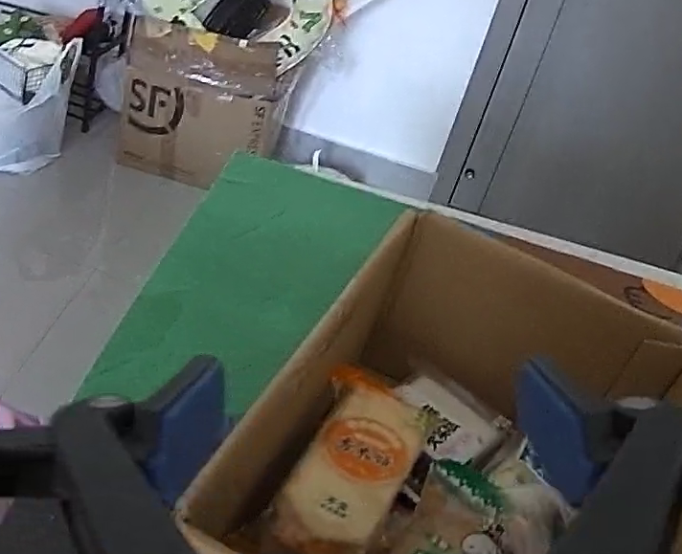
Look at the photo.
### So how far away from us is point (305, 363) in this picture?
0.7 ft

### how far away is point (305, 363) from point (561, 260)
1.2 ft

### am i right that point (332, 545) is further from camera than point (99, 312)
Yes or no?
no

### is point (561, 260) further away than 1 ft from cam
Yes or no?
yes

